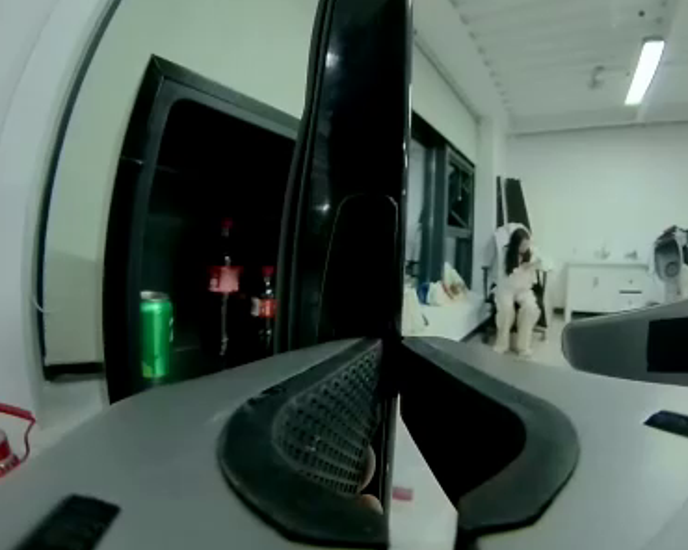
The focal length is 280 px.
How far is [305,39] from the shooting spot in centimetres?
116.4

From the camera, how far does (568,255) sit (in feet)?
10.540

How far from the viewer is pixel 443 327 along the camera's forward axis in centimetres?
218.5

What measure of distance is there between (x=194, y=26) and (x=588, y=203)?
180.59 inches

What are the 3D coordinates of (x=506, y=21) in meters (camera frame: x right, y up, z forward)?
(1.532, 2.358, 1.667)

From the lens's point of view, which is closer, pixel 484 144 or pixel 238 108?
pixel 238 108

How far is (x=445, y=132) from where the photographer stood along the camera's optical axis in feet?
8.575

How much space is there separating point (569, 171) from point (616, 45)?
1.883 metres

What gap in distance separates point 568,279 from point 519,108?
2651 mm

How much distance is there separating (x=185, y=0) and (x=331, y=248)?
134.2 centimetres

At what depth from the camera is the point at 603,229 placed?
9.466ft

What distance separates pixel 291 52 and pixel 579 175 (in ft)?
13.423

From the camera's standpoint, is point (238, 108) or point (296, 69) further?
point (296, 69)

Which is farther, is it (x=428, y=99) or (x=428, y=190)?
(x=428, y=190)

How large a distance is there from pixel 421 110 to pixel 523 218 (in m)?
1.996

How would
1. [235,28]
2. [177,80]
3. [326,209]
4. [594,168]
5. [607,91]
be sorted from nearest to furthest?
[326,209] < [177,80] < [235,28] < [607,91] < [594,168]

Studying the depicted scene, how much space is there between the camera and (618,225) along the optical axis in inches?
108.37

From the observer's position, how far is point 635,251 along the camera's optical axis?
2.655 meters

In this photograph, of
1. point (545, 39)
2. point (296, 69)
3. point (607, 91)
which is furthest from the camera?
point (607, 91)

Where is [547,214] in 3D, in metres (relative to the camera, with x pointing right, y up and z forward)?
(2.891, 0.731, 3.312)

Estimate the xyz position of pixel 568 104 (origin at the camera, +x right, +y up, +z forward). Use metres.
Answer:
(3.212, 2.281, 2.729)

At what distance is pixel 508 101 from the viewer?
302.6 centimetres

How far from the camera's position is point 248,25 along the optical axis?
3.024ft
